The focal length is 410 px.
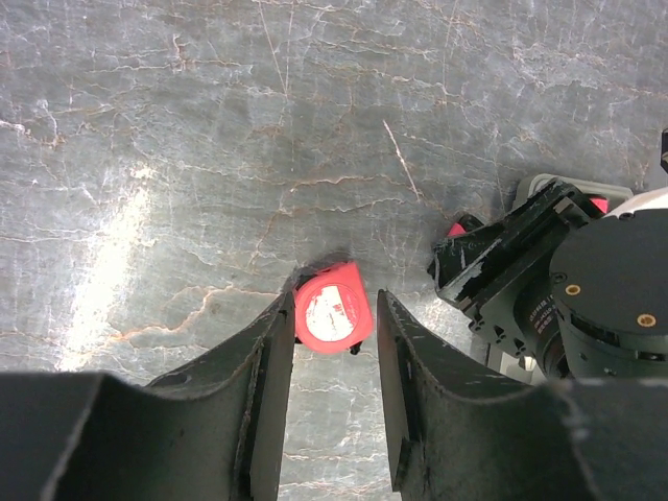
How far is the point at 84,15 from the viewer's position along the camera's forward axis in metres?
0.240

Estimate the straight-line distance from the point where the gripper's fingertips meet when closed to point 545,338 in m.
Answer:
0.123

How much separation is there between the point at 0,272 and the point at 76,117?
105 millimetres

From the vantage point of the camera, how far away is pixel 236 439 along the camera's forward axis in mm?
65

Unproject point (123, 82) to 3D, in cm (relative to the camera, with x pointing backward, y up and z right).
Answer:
(-25.1, 10.5, -13.4)

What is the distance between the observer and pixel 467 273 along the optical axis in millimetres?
253

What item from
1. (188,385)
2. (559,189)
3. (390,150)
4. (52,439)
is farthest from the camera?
(390,150)

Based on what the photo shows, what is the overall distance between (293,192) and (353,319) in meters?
0.102

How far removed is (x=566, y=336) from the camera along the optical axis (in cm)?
15.2

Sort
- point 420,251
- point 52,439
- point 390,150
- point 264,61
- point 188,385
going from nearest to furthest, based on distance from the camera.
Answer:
point 52,439 < point 188,385 < point 264,61 < point 390,150 < point 420,251

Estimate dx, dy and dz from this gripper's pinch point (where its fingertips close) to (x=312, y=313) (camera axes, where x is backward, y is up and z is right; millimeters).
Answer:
(-139, -24, -17)

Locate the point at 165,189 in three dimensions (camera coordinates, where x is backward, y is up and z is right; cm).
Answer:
(-26.7, 4.1, -11.5)

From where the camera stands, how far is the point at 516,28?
33.2 cm

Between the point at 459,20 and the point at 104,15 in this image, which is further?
the point at 459,20

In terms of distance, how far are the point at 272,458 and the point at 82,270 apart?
0.220 meters

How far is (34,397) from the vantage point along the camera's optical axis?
3.2 cm

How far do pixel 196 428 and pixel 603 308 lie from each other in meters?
0.127

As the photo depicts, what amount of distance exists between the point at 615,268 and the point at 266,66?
0.239m

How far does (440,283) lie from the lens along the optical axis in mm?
279

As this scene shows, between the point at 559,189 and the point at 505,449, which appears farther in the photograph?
the point at 559,189

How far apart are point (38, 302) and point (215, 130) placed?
0.509ft

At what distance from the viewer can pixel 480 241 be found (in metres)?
0.275

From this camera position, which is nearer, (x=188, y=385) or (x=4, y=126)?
(x=188, y=385)

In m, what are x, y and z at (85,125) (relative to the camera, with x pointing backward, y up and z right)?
(-0.248, 0.077, -0.156)

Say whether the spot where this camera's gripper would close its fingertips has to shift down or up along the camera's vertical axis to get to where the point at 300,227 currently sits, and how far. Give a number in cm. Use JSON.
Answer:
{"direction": "up", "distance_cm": 3.8}

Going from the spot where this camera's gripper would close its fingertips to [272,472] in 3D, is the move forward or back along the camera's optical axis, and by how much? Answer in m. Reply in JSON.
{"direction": "back", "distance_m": 0.049}

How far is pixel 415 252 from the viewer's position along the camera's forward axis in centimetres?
33.2
